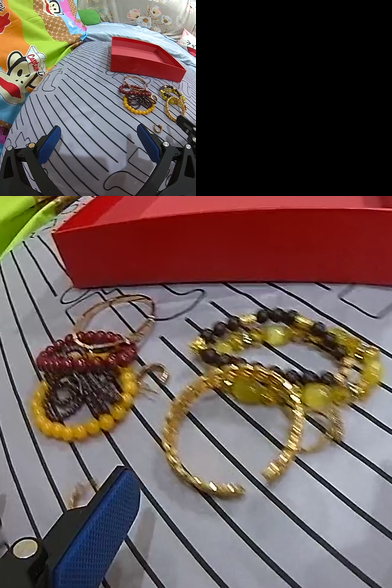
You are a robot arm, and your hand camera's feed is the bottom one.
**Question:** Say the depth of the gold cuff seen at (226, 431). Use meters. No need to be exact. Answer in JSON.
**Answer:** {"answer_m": 0.16}

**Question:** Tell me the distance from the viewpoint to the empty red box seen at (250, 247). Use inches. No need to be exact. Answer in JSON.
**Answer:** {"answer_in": 8}

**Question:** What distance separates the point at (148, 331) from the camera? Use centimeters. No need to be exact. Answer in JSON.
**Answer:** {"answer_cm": 22}

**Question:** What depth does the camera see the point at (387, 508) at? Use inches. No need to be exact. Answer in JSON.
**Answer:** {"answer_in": 5}

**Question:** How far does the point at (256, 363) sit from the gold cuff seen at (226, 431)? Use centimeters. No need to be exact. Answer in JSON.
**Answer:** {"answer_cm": 4}

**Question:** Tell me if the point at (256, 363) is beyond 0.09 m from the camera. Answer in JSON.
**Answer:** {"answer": true}

